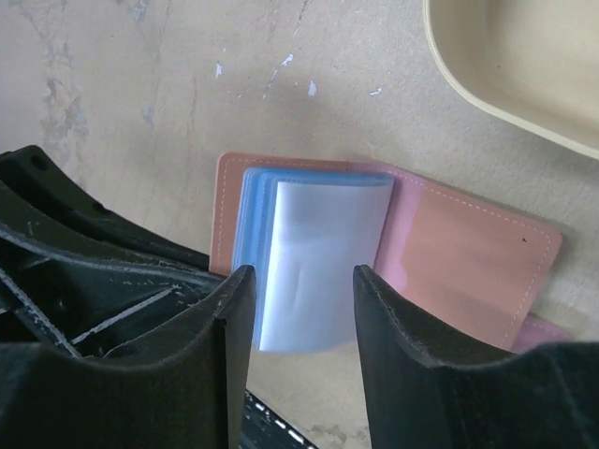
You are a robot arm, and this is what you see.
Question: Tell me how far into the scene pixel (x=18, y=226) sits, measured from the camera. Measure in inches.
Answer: approx. 6.1 in

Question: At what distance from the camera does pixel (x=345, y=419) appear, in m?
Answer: approx. 0.255 m

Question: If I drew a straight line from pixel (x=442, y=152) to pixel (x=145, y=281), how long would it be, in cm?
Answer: approx. 14.2 cm

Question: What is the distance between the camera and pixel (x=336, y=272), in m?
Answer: approx. 0.190 m

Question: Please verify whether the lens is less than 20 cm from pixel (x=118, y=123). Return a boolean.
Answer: false

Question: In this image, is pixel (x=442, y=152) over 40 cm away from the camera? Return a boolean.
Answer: false

